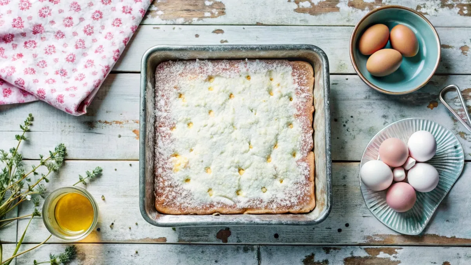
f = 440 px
Do you know how wide the glass scalloped plate is? Give it in centimetres. No need to be exact. I'd say 13 centimeters.
How much jaw opening does the glass jar require? Give it in centimetres. No need to be exact. Best guess: 7 centimeters.
How wide should I open the fingers to get around the square metal baking pan at (236, 54)? Give it in centimetres. No need to be exact. It's about 25 centimeters across.
Can I get the width of the baked cake in pan at (233, 137)? Give it in centimetres. No need to be exact. Something like 21 centimeters.
